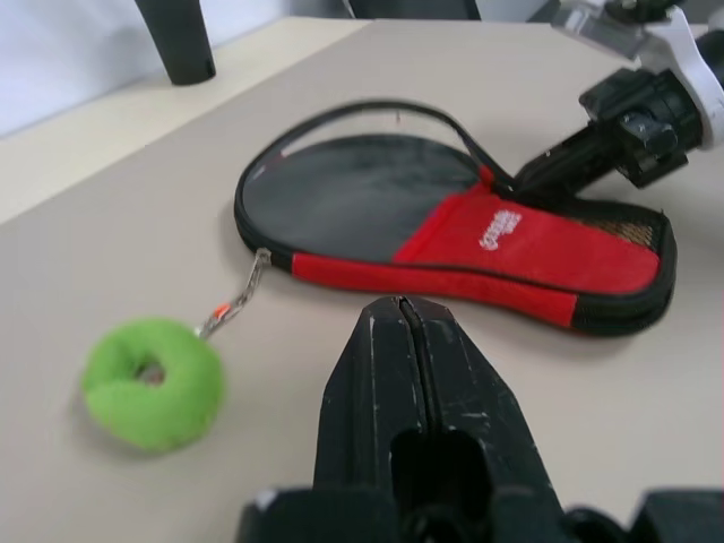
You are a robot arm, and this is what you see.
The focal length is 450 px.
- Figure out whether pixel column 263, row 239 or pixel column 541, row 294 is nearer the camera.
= pixel column 541, row 294
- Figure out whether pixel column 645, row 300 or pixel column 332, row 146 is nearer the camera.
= pixel column 645, row 300
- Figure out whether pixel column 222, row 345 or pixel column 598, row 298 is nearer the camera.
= pixel column 598, row 298
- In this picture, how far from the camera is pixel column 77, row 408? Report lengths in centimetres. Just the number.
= 21.1
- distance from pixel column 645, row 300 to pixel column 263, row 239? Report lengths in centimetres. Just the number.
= 20.1
